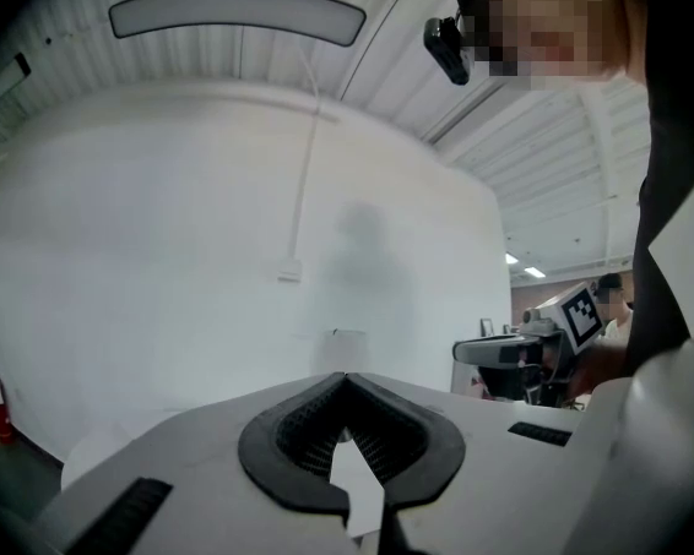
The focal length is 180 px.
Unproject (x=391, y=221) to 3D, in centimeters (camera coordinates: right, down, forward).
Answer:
(24.5, -30.9, 98.4)

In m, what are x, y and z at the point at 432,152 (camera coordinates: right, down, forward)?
(0.711, -1.041, 1.312)

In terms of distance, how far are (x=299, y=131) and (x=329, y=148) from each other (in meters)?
0.193

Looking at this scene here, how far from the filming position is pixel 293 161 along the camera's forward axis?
2.681 feet

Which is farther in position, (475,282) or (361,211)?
(475,282)

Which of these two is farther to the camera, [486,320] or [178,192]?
[486,320]

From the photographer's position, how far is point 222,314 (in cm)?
60.7

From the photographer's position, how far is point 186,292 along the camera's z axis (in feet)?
1.851

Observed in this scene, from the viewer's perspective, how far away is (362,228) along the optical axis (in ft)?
2.960

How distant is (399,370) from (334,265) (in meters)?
0.613

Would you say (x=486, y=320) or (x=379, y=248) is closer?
(x=379, y=248)

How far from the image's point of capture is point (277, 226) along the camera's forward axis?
2.435ft

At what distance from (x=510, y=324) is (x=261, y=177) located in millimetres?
2226

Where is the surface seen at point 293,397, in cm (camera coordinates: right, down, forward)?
(-2.5, 5.7, 7.6)

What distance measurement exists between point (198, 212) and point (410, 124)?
5.157ft

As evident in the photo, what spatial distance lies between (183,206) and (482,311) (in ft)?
6.196

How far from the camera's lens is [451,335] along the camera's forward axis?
104.1cm

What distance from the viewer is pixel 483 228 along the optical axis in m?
1.412

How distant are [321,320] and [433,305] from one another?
2.142 ft

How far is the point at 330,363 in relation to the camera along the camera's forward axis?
49.3 cm

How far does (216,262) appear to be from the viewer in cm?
62.5

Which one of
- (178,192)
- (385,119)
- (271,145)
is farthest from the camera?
(385,119)

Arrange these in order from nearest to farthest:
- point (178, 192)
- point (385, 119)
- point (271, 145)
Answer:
point (178, 192), point (271, 145), point (385, 119)
